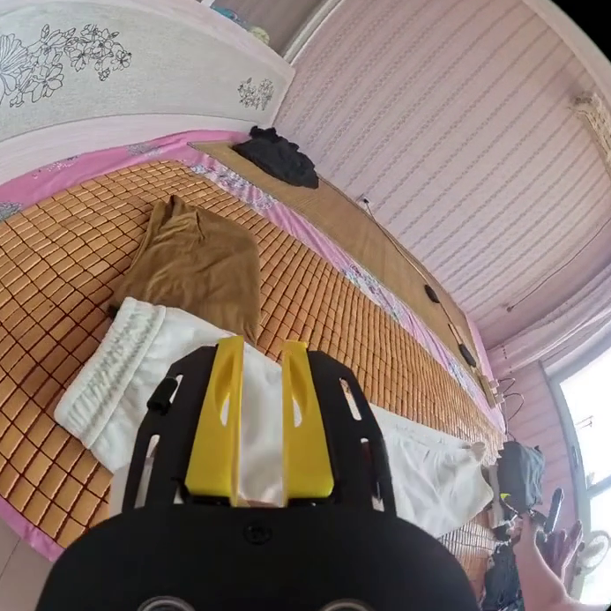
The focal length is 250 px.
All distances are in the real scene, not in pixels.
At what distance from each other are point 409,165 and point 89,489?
6.872 feet

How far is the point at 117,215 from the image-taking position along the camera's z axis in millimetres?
416

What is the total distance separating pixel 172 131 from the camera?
76.7 centimetres

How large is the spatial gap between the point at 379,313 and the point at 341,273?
0.190m

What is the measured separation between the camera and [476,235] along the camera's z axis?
1683mm

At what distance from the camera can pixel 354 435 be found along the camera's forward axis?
2.86 inches

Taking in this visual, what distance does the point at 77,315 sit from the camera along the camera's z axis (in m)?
0.260

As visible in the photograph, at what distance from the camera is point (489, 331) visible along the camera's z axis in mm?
2016

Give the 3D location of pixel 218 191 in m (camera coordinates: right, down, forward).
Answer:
(-0.263, -0.367, 0.713)

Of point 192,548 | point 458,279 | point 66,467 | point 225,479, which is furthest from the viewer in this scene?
point 458,279

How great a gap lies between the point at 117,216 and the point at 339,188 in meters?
1.617

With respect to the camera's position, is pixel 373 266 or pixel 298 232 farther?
pixel 373 266

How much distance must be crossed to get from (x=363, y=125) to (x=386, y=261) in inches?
40.53

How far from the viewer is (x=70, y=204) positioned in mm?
351

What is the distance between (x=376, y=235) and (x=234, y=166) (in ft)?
3.042

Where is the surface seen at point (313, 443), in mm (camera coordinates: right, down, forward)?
(3, 42, 68)

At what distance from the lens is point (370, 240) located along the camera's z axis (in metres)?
1.345

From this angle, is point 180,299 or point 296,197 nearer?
point 180,299

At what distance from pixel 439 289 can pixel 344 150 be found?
1.217 m

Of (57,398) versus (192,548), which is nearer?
(192,548)

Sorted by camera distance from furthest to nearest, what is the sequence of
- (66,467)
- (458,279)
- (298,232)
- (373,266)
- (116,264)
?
(458,279) > (373,266) > (298,232) > (116,264) > (66,467)

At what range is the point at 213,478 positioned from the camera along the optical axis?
53mm

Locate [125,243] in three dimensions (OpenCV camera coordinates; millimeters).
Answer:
(-341, -131, 393)
